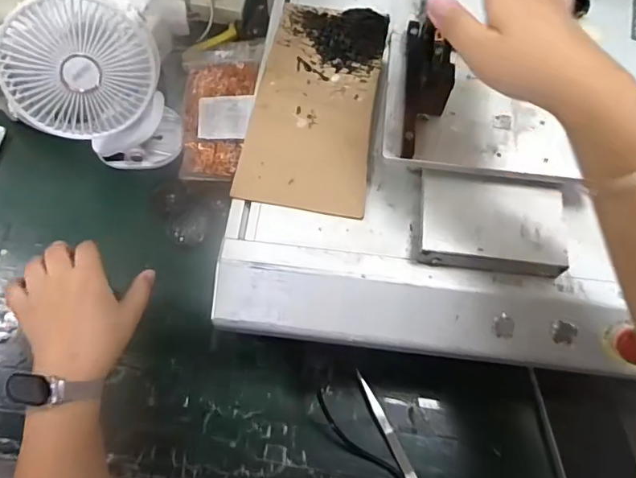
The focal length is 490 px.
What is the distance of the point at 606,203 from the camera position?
33.2 centimetres

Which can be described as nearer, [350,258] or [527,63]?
[527,63]

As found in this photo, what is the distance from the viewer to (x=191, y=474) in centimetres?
48.4

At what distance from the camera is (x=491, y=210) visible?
16.76 inches

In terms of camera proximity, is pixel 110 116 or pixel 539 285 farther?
pixel 110 116

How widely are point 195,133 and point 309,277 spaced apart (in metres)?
0.294

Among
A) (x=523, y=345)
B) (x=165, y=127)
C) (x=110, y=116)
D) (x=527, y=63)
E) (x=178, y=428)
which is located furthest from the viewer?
(x=165, y=127)

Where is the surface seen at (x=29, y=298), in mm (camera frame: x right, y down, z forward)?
(-243, 50, 416)

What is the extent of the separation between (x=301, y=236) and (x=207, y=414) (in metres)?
0.220

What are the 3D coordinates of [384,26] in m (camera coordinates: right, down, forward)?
(0.071, -0.227, 0.529)

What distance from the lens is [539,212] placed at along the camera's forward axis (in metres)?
0.426

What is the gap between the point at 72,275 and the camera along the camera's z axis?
0.424m

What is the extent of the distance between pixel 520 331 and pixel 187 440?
13.28 inches

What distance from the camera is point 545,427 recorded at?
513mm

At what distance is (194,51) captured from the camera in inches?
26.58

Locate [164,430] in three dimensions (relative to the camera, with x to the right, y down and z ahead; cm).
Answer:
(-15.6, 19.4, 50.1)

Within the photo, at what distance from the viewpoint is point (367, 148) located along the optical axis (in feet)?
1.527

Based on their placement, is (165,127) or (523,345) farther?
(165,127)

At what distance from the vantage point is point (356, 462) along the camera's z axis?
497 mm

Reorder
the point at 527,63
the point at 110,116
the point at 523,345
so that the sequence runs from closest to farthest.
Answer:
1. the point at 527,63
2. the point at 523,345
3. the point at 110,116

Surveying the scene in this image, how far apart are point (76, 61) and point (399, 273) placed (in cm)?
38.4

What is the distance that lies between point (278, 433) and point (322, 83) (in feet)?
1.171

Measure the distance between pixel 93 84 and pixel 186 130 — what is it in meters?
0.133
